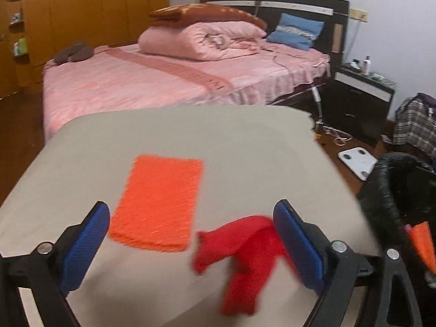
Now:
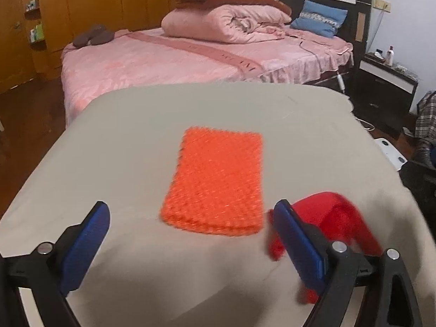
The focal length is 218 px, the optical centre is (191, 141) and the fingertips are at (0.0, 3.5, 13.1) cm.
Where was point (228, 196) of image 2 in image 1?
[163, 217]
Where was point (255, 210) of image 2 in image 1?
[184, 230]
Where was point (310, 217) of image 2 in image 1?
[235, 239]
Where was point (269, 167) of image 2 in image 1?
[207, 191]
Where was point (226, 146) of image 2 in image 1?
[169, 172]
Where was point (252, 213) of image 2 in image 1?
[181, 233]
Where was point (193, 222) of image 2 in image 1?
[131, 239]
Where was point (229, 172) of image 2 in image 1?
[167, 196]
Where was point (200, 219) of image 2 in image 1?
[137, 236]
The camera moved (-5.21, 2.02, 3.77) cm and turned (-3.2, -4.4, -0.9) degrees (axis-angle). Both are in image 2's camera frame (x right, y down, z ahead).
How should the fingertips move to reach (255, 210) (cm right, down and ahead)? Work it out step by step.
Same point in image 1: (184, 230)
Lens distortion: too large to triangulate
Estimated depth ≈ 19.2 cm
Right of the camera ≈ 6.1 cm
Down from the camera ≈ 6.5 cm
Offset = (right, down, depth) - fingertips = (6.1, 6.5, 19.2) - (0.0, 3.5, 13.1) = (6.1, 3.0, 6.1) cm
Between the fingers? no
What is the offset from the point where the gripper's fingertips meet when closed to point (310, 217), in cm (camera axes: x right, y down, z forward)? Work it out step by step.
Same point in image 1: (235, 239)
Lens distortion: too large to triangulate
Estimated depth ≈ 16.8 cm
Right of the camera ≈ 10.9 cm
Down from the camera ≈ 7.0 cm
Offset = (right, down, depth) - fingertips = (10.9, 7.0, 16.8) - (0.0, 3.5, 13.1) = (10.9, 3.5, 3.7) cm
Between the fingers? no
